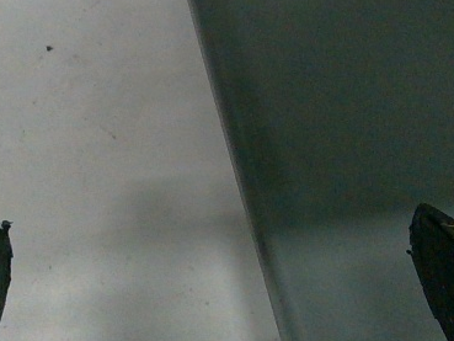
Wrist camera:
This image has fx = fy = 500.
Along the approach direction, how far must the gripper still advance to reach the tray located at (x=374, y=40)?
approx. 98 mm
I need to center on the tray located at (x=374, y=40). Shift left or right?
right
